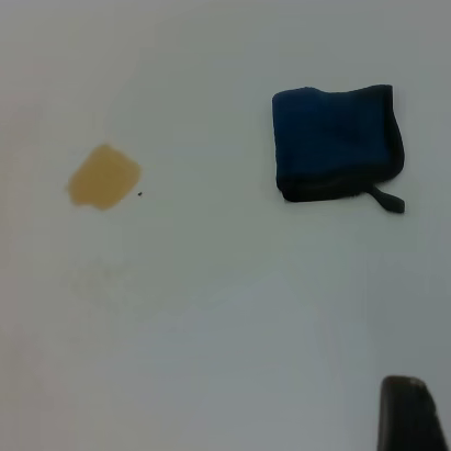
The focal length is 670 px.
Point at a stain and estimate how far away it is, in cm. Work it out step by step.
Position in the image: (109, 175)
Edge pixels: (83, 204), (125, 154)
Size in pixels = sqrt((125 - 83)^2 + (204 - 154)^2) = 65 px
True size ≈ 6.1 cm
Depth = focal length * true size / size in pixels = 670 * 6.1 / 65 = 62.9 cm
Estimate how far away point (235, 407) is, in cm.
48.0
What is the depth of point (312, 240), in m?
0.545
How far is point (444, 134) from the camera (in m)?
0.585
